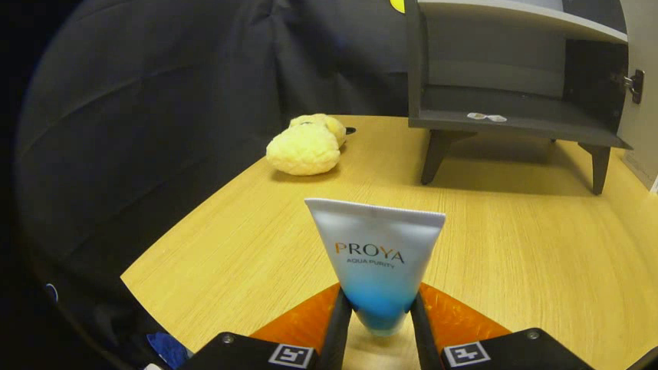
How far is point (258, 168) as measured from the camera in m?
0.531

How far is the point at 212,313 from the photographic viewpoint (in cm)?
22.5

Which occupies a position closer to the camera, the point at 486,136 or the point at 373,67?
the point at 486,136

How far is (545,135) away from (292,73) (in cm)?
83.4

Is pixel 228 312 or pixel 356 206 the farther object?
pixel 228 312

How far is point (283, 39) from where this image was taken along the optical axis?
0.775m

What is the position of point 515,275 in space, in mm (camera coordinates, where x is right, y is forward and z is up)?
(190, 196, -115)

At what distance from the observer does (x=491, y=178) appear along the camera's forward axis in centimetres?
35.8

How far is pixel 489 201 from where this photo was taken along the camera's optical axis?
0.311m

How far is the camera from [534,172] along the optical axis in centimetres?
34.5

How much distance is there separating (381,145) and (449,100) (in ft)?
0.659

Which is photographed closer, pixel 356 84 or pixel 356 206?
pixel 356 206

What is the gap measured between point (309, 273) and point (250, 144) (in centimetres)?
73.1

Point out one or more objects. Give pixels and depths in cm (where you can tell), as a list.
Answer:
- yellow plush toy [307, 144]: 41.8 cm
- table [538, 253]: 20.6 cm
- shelf [523, 15]: 18.7 cm
- cosmetic tube [377, 261]: 9.5 cm
- grey cabinet [500, 46]: 36.6 cm
- hinge [634, 84]

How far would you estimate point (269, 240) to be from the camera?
0.319 m

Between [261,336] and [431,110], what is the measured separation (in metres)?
0.369

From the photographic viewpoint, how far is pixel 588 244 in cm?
18.1

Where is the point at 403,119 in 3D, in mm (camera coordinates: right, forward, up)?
(205, 670, 215)
